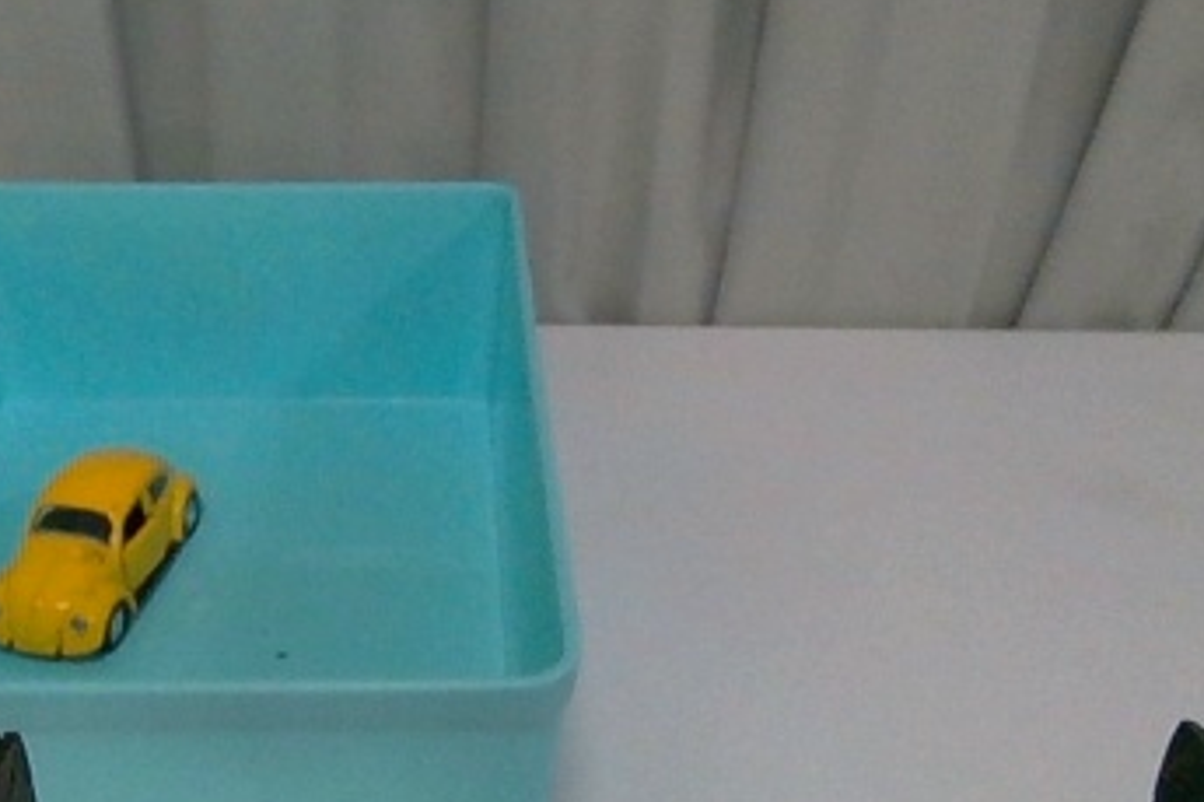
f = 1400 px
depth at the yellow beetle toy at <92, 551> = 18 inches.
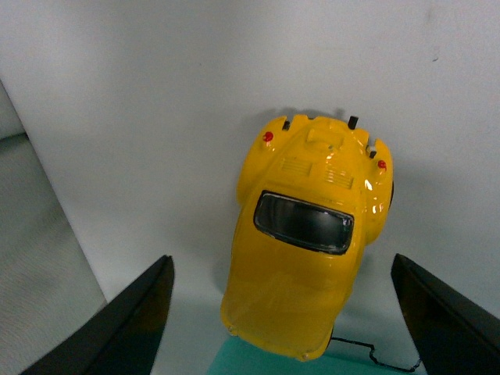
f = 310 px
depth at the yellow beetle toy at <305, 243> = 3 inches.
